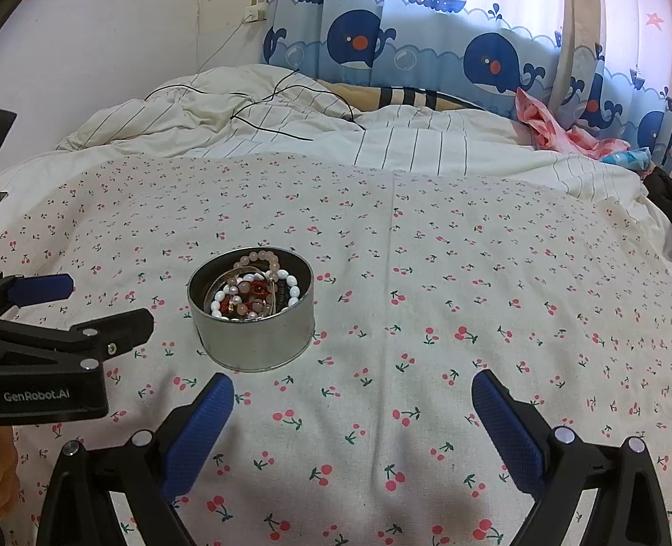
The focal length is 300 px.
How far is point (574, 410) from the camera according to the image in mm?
141

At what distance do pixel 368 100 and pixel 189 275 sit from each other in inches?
32.42

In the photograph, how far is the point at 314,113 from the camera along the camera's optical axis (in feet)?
2.533

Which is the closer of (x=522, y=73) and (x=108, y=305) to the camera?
(x=108, y=305)

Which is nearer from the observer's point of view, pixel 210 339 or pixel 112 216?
pixel 210 339

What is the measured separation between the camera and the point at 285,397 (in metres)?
0.180

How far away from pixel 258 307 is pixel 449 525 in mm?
196

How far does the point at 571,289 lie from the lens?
0.820ft

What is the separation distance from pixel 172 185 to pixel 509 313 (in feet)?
1.808

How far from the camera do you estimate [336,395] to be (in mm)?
179

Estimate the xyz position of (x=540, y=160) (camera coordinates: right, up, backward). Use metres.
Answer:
(0.461, 0.271, -0.523)

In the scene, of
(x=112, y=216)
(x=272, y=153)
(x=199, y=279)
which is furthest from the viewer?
(x=272, y=153)

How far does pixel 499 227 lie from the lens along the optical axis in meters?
0.354

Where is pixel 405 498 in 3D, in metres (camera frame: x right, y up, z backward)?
(0.037, -0.123, -0.123)

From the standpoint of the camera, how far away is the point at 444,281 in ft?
0.882

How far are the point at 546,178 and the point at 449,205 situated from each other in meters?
0.326

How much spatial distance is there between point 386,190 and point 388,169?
0.539 feet

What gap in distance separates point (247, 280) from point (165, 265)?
0.126 meters

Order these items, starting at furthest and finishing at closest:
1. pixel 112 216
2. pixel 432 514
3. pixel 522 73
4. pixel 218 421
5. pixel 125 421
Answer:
pixel 522 73 → pixel 112 216 → pixel 125 421 → pixel 432 514 → pixel 218 421

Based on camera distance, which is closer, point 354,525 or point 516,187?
point 354,525

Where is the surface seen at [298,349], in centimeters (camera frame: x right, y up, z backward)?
(-2.8, -5.7, -21.4)

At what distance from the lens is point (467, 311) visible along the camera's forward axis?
233 millimetres

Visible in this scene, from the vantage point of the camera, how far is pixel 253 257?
248 millimetres
